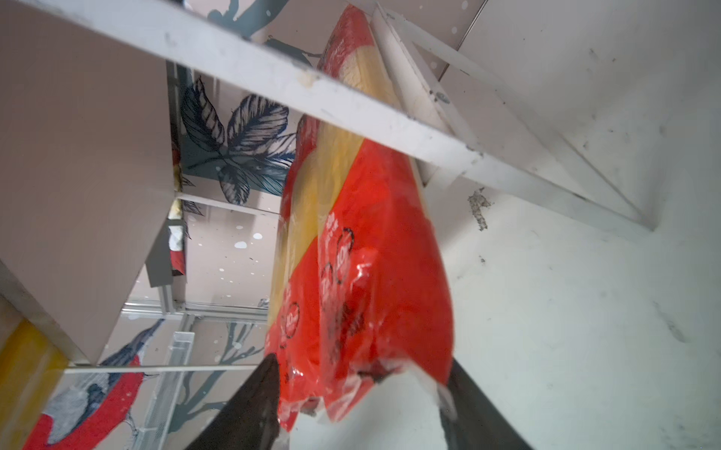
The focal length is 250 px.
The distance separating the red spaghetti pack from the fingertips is 41 mm.
